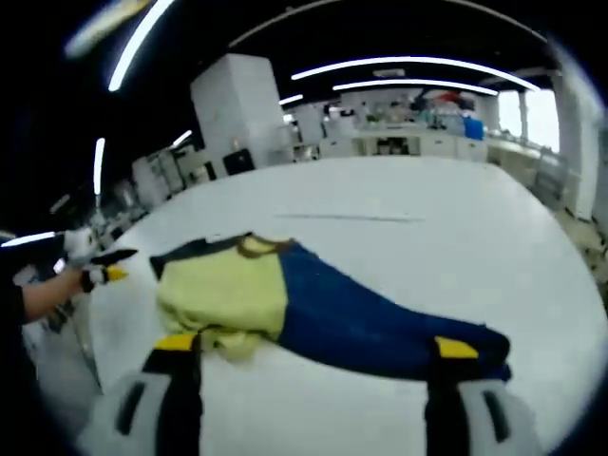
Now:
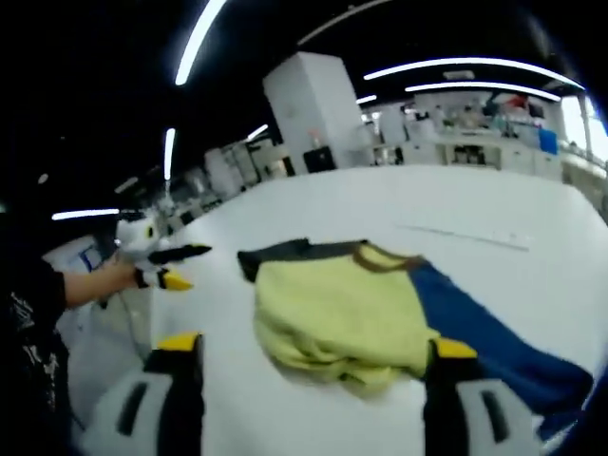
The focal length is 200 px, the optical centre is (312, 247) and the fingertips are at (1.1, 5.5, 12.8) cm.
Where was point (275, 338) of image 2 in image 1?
[166, 318]
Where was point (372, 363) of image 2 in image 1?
[232, 328]
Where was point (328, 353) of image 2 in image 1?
[196, 323]
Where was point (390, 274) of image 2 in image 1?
[263, 257]
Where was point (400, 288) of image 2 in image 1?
[269, 268]
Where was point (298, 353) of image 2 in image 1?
[179, 327]
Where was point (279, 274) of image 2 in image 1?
[177, 270]
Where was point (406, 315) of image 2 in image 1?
[269, 290]
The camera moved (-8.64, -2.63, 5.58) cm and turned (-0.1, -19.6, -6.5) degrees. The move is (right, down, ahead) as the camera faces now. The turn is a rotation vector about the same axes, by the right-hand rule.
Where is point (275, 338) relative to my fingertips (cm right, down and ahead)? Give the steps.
Same point in image 1: (166, 318)
Lens distortion: too large to triangulate
Depth ≈ 21.0 cm
Right of the camera ≈ -4.2 cm
Down from the camera ≈ 10.4 cm
Offset = (right, down, depth) − fingertips = (-4.2, 10.4, 21.0) − (1.1, 5.5, 12.8) = (-5.3, 4.9, 8.2) cm
Would the fingertips close on that exact spot? no
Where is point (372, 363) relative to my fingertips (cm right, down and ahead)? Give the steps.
Same point in image 1: (232, 328)
Lens distortion: too large to triangulate
Depth ≈ 15.9 cm
Right of the camera ≈ 5.7 cm
Down from the camera ≈ 10.9 cm
Offset = (right, down, depth) − fingertips = (5.7, 10.9, 15.9) − (1.1, 5.5, 12.8) = (4.6, 5.4, 3.1) cm
Would the fingertips close on that exact spot? no
